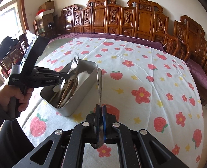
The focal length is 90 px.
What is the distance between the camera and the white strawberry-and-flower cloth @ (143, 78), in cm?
Approximately 32.4 centimeters.
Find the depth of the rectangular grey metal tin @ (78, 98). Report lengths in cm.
Approximately 24.3 centimeters.
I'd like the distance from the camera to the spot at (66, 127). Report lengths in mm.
Approximately 204 millimeters.
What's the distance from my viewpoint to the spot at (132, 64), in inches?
Approximately 15.4 inches.
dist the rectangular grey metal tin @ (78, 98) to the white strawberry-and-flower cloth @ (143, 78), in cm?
Approximately 25.5 centimeters.
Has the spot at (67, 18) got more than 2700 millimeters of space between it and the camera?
No.
